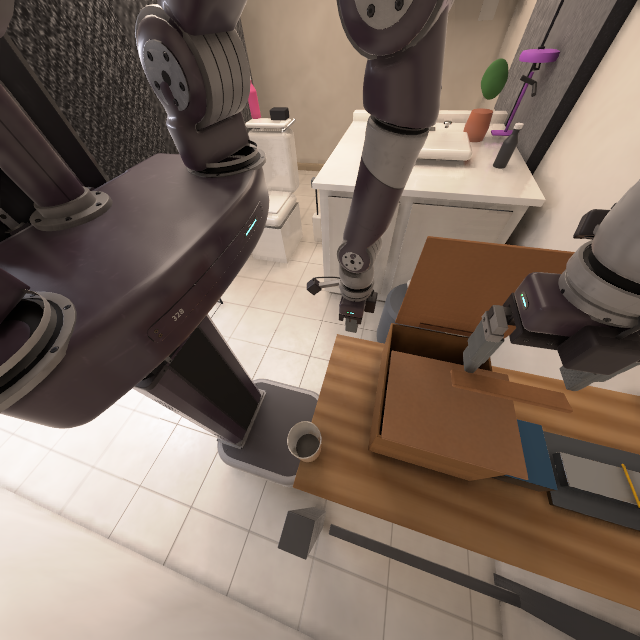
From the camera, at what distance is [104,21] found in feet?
3.752

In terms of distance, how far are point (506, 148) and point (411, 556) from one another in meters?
1.731

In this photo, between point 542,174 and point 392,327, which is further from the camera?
point 542,174

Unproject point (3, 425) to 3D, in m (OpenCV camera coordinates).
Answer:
(-1.849, 0.616, 1.398)

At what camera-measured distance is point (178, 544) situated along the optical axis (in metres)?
1.041

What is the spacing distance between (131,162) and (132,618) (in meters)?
1.953

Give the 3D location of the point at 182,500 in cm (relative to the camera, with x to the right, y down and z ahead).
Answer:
(-65.3, 85.7, 113.6)

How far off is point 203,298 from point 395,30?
0.975 ft

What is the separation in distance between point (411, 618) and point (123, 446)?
1.519 m

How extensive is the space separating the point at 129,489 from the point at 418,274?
1621 mm

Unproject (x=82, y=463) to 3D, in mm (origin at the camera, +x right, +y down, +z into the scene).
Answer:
(-1245, 752, 1255)

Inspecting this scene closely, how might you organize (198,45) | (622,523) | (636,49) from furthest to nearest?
(636,49), (622,523), (198,45)

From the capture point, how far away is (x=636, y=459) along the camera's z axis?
0.490 meters

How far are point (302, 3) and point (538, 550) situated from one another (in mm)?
3916

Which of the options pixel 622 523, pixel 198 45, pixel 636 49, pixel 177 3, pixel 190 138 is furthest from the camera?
pixel 636 49

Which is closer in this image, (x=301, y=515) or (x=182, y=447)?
(x=301, y=515)

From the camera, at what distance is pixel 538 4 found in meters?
1.413

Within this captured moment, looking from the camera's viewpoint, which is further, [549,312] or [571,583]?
[571,583]

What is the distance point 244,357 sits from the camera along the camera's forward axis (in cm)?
159.2

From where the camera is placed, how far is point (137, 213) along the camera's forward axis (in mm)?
303

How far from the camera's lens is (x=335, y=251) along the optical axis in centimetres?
152.5

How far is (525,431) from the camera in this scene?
1.529 feet

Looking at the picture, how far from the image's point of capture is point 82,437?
4.378ft
